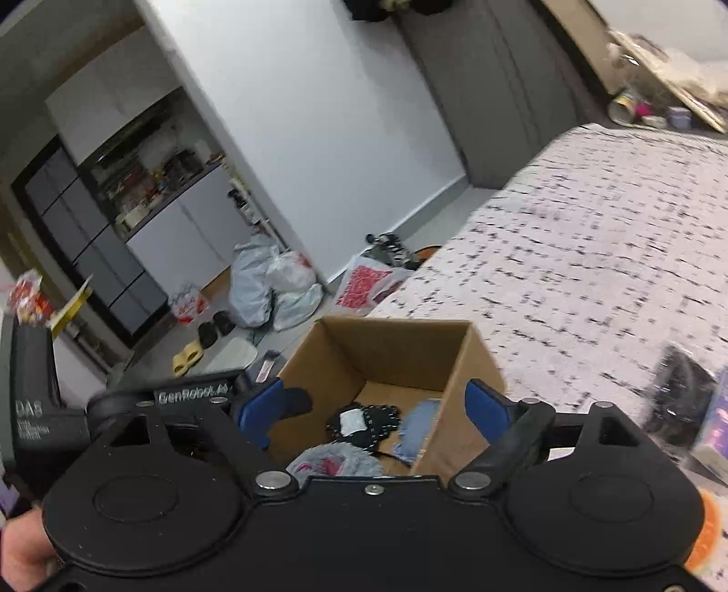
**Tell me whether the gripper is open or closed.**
The gripper is open.

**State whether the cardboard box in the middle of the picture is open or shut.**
open

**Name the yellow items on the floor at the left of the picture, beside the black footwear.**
a pair of yellow slippers

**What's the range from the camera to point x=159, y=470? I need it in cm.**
5.1

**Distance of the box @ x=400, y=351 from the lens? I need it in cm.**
27.0

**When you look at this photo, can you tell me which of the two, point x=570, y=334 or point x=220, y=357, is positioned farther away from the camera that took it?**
point x=220, y=357

